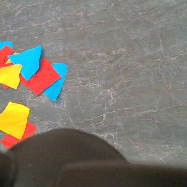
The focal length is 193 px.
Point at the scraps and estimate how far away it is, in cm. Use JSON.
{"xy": [13, 70], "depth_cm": 37.9}
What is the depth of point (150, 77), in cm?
31.2
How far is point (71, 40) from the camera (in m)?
0.388
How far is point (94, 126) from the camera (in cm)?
29.6
